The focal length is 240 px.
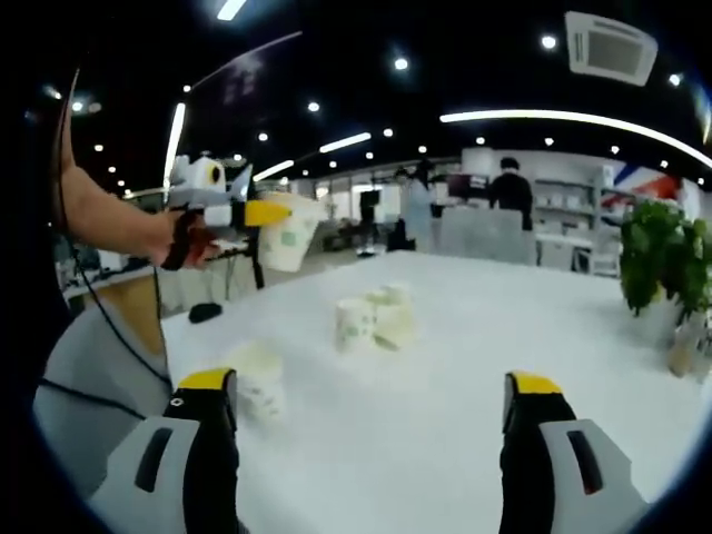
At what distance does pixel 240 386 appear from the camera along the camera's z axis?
19.4 centimetres

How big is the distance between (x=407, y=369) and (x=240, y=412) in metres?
0.241

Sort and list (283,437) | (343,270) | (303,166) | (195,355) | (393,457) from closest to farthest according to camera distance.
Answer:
(393,457)
(283,437)
(195,355)
(343,270)
(303,166)

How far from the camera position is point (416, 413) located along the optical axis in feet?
0.776

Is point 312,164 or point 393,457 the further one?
point 312,164

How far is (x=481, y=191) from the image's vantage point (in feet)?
9.140

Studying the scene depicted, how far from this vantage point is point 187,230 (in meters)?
0.217

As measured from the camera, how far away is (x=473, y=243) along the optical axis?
1.107 metres

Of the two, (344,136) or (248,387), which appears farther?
(344,136)

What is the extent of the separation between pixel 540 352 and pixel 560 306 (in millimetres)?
271

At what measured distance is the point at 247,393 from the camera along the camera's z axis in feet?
0.649

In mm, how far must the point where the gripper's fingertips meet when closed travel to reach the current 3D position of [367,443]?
142

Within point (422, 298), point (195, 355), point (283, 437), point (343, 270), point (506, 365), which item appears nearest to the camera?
point (283, 437)

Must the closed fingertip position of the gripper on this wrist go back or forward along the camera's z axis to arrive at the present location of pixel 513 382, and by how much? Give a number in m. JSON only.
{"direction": "back", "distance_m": 0.046}

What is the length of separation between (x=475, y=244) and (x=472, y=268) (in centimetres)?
26.2

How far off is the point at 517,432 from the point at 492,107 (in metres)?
4.401

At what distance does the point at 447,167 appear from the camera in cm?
503.0

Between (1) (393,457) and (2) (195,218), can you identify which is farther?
(2) (195,218)

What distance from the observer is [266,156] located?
491.7 cm

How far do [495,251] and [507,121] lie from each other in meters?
4.223

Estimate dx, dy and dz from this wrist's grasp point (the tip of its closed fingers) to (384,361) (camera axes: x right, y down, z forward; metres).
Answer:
(0.015, 0.086, 0.220)

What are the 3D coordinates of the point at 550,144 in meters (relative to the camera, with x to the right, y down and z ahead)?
(3.772, -2.613, 3.235)

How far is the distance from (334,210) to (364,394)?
5.397 meters

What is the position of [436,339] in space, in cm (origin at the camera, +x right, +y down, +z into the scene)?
(12.5, 12.6, 40.1)

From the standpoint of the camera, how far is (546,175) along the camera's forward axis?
11.438 feet

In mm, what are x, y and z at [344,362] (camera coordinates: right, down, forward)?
(-36, 143, 348)

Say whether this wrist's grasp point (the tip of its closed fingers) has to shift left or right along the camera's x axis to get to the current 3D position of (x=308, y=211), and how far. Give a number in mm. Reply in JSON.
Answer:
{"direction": "left", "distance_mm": 75}
